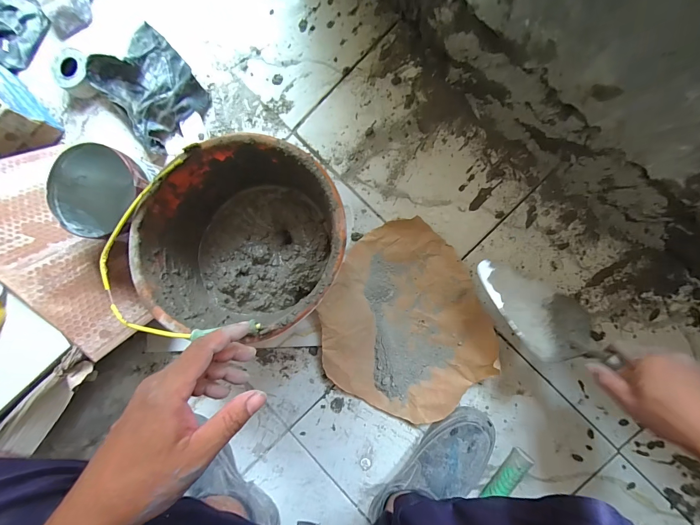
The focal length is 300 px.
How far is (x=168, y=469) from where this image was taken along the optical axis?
0.192 m

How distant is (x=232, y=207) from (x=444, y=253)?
378mm

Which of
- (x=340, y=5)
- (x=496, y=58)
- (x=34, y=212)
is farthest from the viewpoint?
(x=340, y=5)

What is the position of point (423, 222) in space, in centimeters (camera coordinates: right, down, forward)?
(13.3, -7.2, 54.1)

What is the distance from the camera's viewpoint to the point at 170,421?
19.7cm

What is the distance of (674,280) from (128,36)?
1.105m

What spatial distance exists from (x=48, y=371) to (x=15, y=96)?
0.544 m

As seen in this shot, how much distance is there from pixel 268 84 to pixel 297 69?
6.5 cm

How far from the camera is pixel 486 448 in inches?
19.20

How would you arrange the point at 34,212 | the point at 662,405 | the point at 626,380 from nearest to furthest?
the point at 662,405 < the point at 626,380 < the point at 34,212

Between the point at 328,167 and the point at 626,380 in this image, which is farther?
the point at 328,167

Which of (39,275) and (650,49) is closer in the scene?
(650,49)

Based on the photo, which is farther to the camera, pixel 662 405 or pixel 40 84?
pixel 40 84

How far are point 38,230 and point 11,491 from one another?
17.51 inches

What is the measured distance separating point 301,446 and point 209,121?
0.660 m

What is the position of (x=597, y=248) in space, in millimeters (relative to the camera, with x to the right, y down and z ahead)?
(428, -24, 522)

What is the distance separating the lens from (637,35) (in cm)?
31.4

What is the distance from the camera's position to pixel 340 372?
0.538 meters

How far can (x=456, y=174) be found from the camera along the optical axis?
0.556m

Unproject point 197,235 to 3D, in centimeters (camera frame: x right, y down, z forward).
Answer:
(-24.7, -4.3, 49.3)

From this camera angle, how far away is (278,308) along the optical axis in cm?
48.7

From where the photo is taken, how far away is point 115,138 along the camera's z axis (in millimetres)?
645

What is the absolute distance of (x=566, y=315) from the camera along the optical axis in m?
0.416
